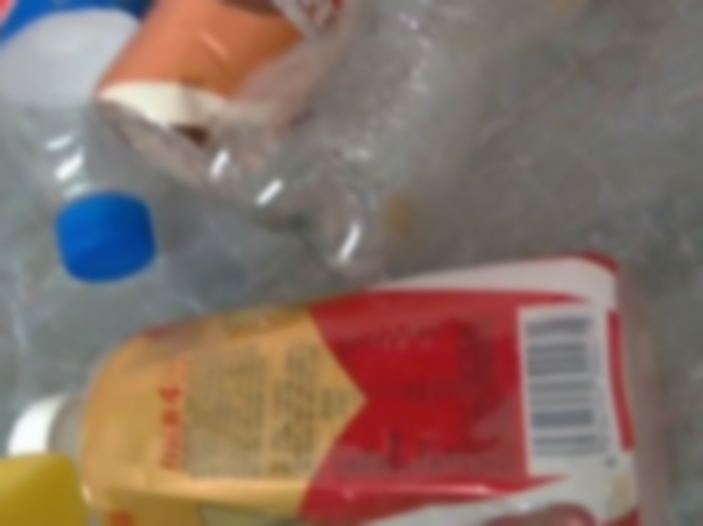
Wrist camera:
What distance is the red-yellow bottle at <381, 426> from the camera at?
Seen from the camera, the red-yellow bottle at <381, 426> lies at a depth of 15.9 centimetres.
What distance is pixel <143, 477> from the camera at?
Relative to the camera, pixel <143, 477> sits at a depth of 18.5 centimetres.
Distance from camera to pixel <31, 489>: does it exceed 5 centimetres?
Yes.
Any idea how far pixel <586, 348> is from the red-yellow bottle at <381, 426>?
A straight line from pixel <586, 348> to the red-yellow bottle at <381, 426> would be 4.6 centimetres long.
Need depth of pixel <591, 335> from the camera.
Relative to the camera, pixel <591, 335> sits at a depth of 14.5 centimetres.
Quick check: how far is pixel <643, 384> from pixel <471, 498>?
The distance separating pixel <643, 384> and pixel <471, 498> is roughly 4.8 centimetres.
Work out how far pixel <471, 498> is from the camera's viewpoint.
The distance between the lens and pixel <471, 498> is 14.8 centimetres.
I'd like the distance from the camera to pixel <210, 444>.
The scene depth at pixel <210, 444> is 17.8 centimetres.
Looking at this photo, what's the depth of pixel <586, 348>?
Measured from the camera, pixel <586, 348> is 14.4 centimetres away.
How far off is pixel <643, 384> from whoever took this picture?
Pixel <643, 384> has a depth from the camera of 16.1 centimetres.
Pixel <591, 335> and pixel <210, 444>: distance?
The real-world distance between pixel <591, 335> and pixel <210, 444> is approximately 9.1 centimetres.
